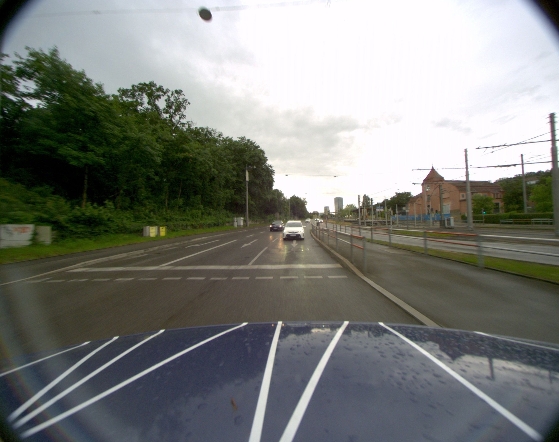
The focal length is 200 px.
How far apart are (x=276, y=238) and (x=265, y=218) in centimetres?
4286

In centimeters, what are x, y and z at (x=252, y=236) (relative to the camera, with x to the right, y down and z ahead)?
(-298, 142, 2105)

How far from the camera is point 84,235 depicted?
12.8m

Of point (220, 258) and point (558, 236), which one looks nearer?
point (220, 258)

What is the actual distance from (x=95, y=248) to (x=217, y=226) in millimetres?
19403

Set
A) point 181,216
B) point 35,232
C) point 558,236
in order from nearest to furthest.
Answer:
point 35,232 < point 558,236 < point 181,216

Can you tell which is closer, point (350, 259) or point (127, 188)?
point (350, 259)

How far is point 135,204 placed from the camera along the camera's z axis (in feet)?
63.1

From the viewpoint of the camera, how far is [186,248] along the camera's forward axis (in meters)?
13.0

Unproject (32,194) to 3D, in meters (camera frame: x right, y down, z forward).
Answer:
(-16.21, -1.88, 12.83)

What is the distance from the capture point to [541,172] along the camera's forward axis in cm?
6056

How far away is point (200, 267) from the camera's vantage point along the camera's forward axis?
7.40 metres

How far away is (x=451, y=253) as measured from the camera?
951 cm

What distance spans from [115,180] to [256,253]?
63.0ft

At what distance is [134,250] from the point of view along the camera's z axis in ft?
38.0

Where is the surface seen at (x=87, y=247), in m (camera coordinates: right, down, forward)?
(-11.42, 1.43, 11.59)

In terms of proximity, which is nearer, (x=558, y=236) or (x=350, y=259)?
(x=350, y=259)

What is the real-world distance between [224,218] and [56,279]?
27.0 meters

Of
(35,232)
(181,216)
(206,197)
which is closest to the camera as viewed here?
(35,232)

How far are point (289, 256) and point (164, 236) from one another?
1385cm

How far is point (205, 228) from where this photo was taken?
26525mm

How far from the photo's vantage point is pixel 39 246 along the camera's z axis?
34.5ft

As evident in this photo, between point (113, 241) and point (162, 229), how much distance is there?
4240 mm
